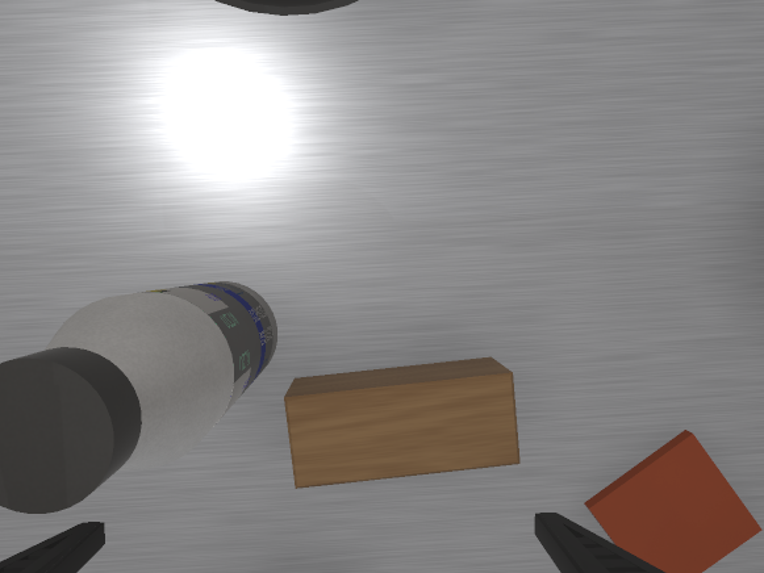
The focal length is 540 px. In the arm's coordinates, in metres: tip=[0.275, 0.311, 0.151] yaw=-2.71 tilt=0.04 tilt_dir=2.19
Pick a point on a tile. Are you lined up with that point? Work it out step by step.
Tile: pixel (675, 510)
Going straight down, the gripper lands at: (337, 409)
Gap right in the picture ≈ 0.155 m
Gap up in the picture ≈ -0.060 m
Picture right, in the arm's axes = (cos(yaw), sin(yaw)) = (cos(-2.71), sin(-2.71)) = (-0.908, -0.418)
Picture up, in the arm's axes = (-sin(yaw), cos(yaw)) = (0.418, -0.908)
Move = gap right × picture right + gap up × picture up = 0.155 × (-0.908, -0.418) + (-0.060) × (0.418, -0.908) = (-0.166, -0.010) m
Goal = tip + move = (0.275, 0.311) + (-0.166, -0.010) = (0.109, 0.301) m
Length of the move = √((-0.166)² + (-0.010)²) = 0.166 m
Lined up (within 0.02 m)? 0.166 ≥ 0.02, so no
